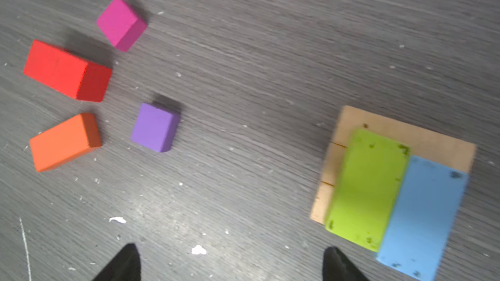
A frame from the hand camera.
Someone sees this photo reflected in a mirror. Which half, left or right, should they look at to find the lime green rectangular block @ (376, 158)?
left
Seen from in front of a backlit sign showing this photo, does the orange block @ (68, 140) appear to the right or left of the lime green rectangular block @ (376, 158)?
left
Moving the orange block @ (68, 140) which way, right or left, would make it less off-centre in the picture?
right
With the camera held level facing north, which way from centre lies the red block @ (78, 77), west or east?
west
Measured horizontally, which is nearer the right border of the photo: the light blue rectangular block @ (433, 187) or the red block @ (78, 77)?
the light blue rectangular block
Suppose a depth sensor's output is colored so far things are bright and near things are dark. Which of the lime green rectangular block @ (376, 158) or the orange block @ (68, 140) shows up darker?
the lime green rectangular block
